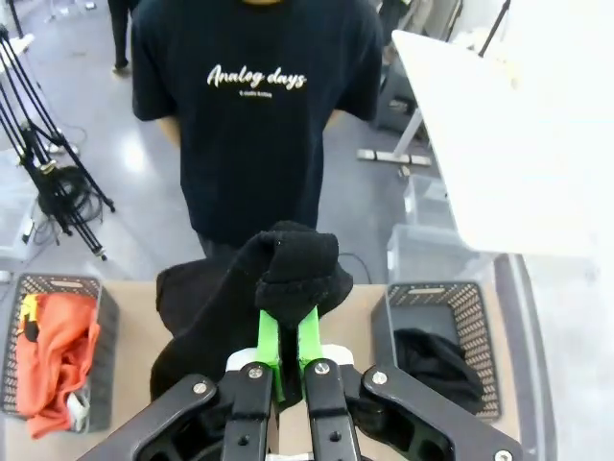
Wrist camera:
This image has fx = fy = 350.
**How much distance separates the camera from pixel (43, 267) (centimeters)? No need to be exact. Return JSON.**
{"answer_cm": 153}

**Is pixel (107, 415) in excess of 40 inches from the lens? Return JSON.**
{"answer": false}

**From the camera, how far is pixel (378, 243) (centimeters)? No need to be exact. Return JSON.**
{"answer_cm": 189}

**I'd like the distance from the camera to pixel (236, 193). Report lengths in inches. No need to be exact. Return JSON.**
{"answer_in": 26}

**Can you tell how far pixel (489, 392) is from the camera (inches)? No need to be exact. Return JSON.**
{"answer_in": 23}

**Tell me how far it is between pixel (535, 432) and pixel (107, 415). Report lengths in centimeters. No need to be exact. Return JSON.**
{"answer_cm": 202}

